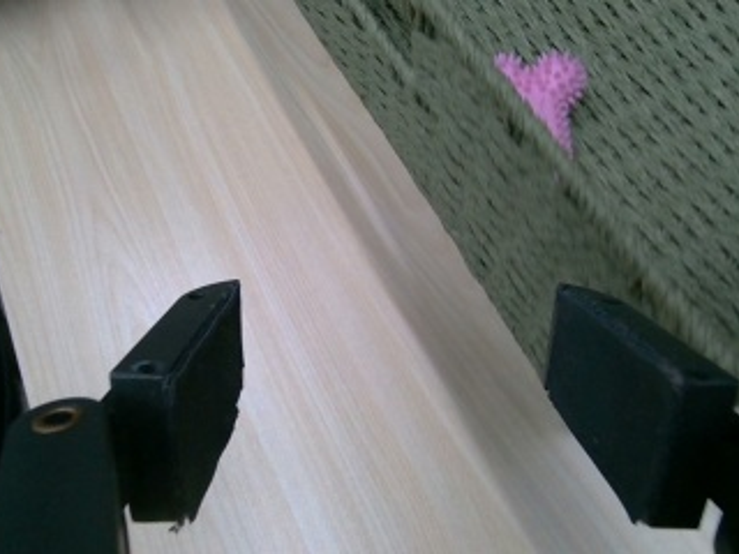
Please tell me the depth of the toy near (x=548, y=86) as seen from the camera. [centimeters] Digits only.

25.2

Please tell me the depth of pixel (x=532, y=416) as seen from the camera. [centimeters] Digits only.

23.2

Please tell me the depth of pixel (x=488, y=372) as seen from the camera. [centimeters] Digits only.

24.0

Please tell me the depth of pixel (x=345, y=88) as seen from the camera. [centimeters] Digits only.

30.3

